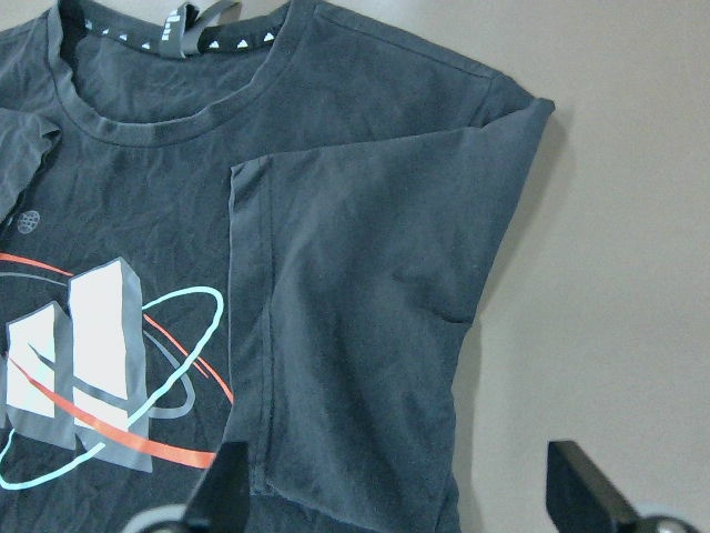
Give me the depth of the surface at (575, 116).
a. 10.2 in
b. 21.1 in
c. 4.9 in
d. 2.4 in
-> a. 10.2 in
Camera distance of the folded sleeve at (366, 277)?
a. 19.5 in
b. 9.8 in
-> b. 9.8 in
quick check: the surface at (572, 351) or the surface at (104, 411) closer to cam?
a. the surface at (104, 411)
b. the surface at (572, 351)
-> b. the surface at (572, 351)
